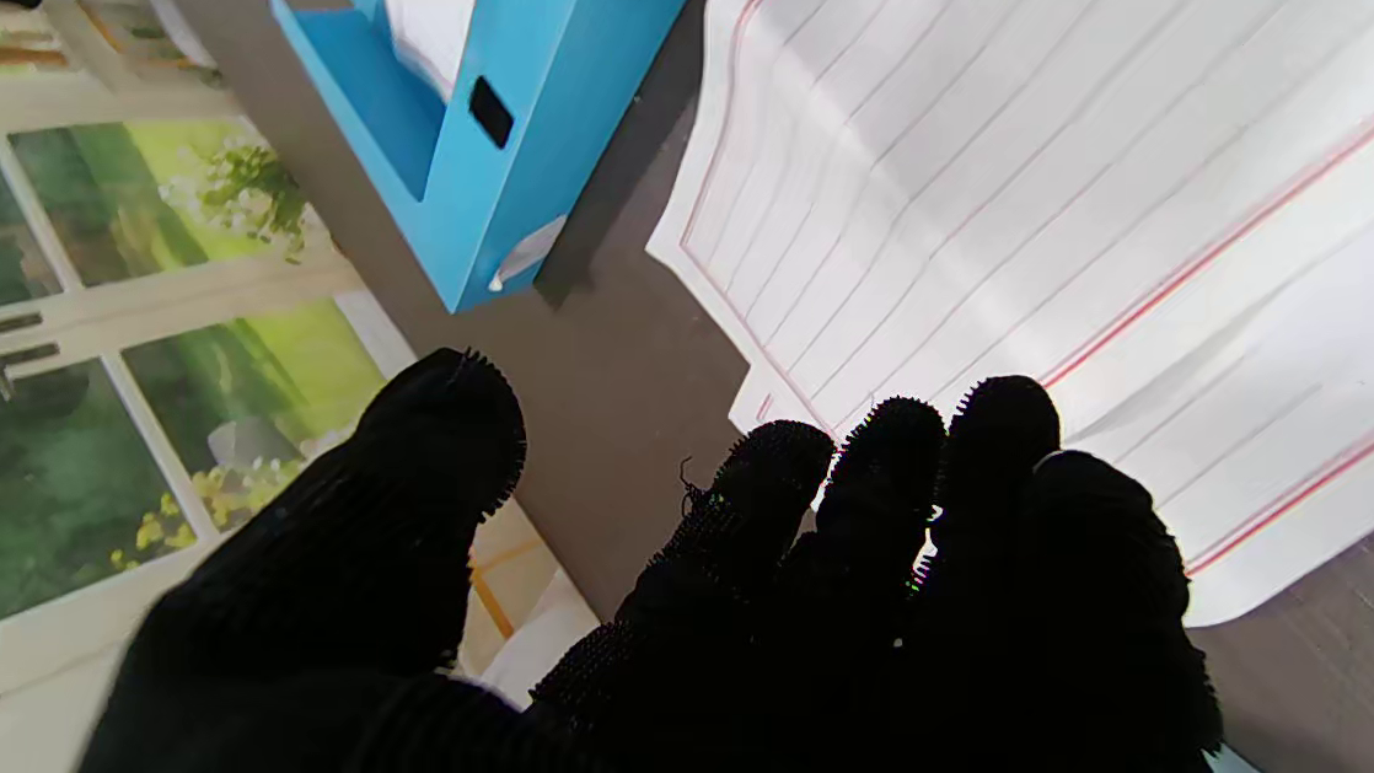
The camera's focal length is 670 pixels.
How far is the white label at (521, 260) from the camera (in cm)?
37.9
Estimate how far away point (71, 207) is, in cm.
59.1
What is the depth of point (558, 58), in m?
0.254
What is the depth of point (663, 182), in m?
0.317
